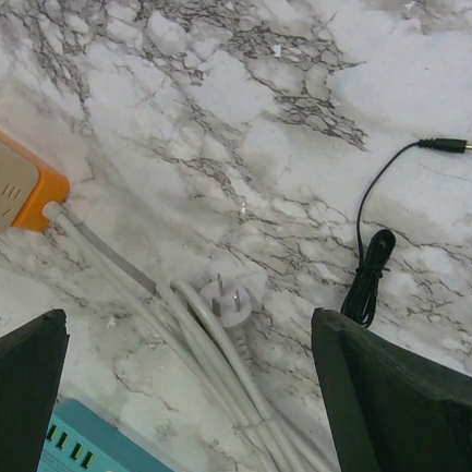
> If the end effector travels 10 centimetres straight along where it's pointed, does it stop short of the white two-prong plug at x=228, y=299? Yes or no?
No
> Give the horizontal offset in the image from the fingertips to the white two-prong plug at x=228, y=299. Roughly is fine. Write numbers in words.
Right by two centimetres
